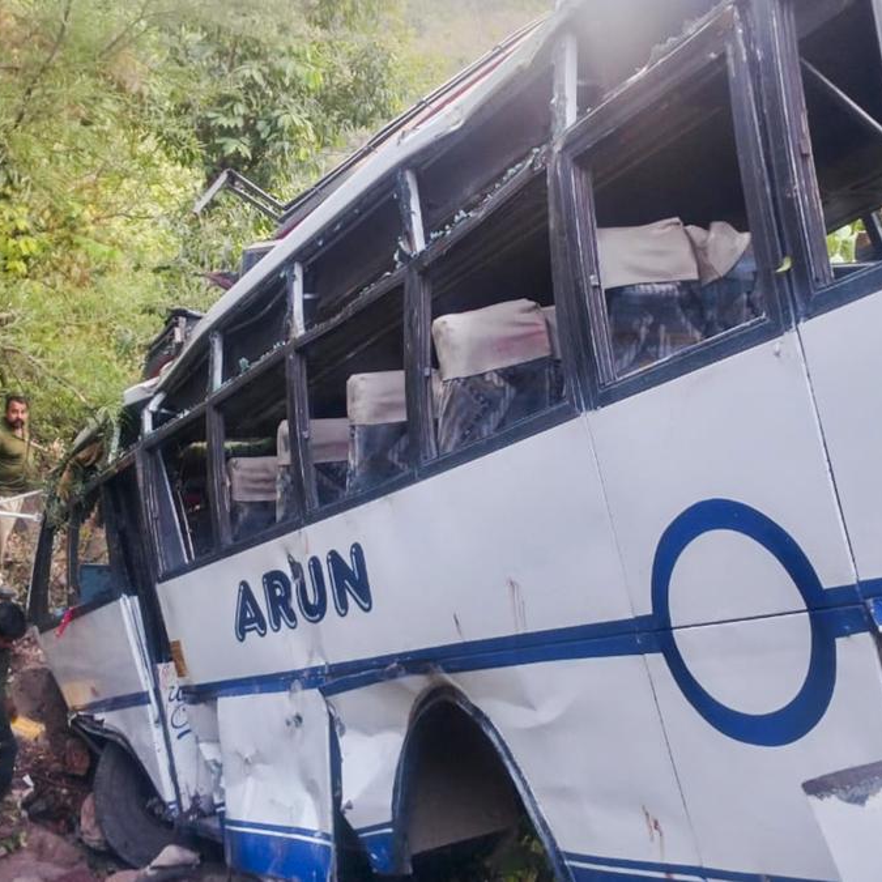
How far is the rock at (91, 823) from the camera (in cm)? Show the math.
Opposite edges: (88, 794), (103, 851)
Real size ≈ 29.9 cm
Size in pixels = sqrt((103 - 88)^2 + (851 - 794)^2) = 59 px
Focal length ≈ 1230 px
Distance = focal length * real size / size in pixels = 1230 * 29.9 / 59 = 623.3 cm
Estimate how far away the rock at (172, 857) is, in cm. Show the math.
Opposite edges: (145, 866), (200, 859)
Real size ≈ 25.5 cm
Size in pixels = sqrt((200 - 145)^2 + (866 - 859)^2) = 55 px
Distance = focal length * real size / size in pixels = 1230 * 25.5 / 55 = 570.3 cm
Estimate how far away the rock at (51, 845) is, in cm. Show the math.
Opposite edges: (24, 836), (85, 864)
Real size ≈ 34.8 cm
Size in pixels = sqrt((85 - 24)^2 + (864 - 836)^2) = 67 px
Distance = focal length * real size / size in pixels = 1230 * 34.8 / 67 = 638.9 cm
